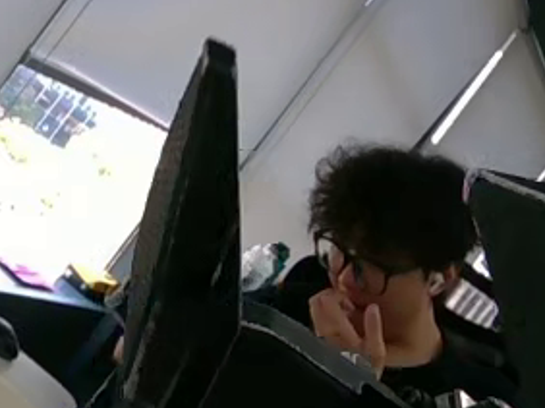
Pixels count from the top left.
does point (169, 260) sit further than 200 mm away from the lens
nope
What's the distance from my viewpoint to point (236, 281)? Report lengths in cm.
13.0 cm
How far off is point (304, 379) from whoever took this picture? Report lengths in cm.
16.9 cm
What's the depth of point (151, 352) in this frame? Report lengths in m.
0.128 m
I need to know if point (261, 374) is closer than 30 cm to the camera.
yep
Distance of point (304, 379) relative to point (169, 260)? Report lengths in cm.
5.8 cm
